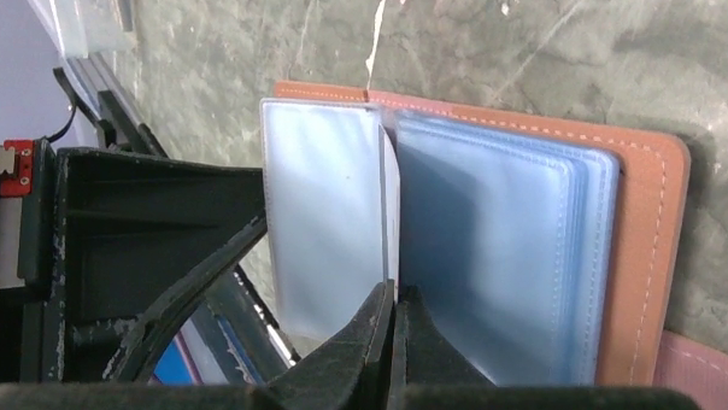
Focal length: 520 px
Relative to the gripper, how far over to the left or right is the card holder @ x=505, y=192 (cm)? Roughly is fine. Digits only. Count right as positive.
3
